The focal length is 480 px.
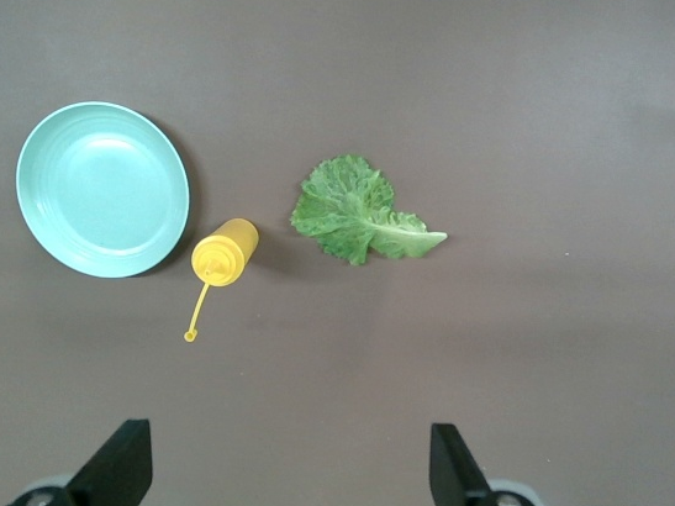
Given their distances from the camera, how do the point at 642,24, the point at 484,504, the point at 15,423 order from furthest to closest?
1. the point at 15,423
2. the point at 642,24
3. the point at 484,504

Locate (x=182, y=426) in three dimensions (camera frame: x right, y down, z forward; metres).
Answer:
(-0.207, 0.230, 0.624)

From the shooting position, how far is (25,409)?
618mm

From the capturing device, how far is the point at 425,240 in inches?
21.79

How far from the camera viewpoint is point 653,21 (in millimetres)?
527

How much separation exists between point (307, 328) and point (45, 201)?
0.346 m

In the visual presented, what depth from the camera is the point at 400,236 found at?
21.65 inches

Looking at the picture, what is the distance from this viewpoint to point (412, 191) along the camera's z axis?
0.562 m

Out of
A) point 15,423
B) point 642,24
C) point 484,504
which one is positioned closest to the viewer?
point 484,504

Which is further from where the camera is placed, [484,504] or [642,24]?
[642,24]

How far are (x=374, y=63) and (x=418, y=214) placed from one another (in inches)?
6.97

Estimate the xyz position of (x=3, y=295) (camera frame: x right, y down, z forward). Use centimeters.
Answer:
(-42.1, 5.4, 58.6)

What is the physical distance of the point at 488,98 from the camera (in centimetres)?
54.1

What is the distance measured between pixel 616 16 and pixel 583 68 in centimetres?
6.1

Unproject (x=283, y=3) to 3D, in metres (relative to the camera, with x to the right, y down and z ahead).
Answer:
(-0.059, -0.272, 0.519)

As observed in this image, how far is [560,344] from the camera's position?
23.75 inches

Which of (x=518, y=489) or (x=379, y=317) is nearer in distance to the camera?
(x=379, y=317)

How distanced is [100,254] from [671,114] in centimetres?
68.2

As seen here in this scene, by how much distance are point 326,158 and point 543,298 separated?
1.033 feet

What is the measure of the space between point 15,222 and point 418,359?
525 millimetres

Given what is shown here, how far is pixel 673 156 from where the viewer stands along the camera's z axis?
556 millimetres

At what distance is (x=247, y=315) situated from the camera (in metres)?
0.593

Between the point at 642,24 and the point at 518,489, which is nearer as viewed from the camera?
the point at 642,24
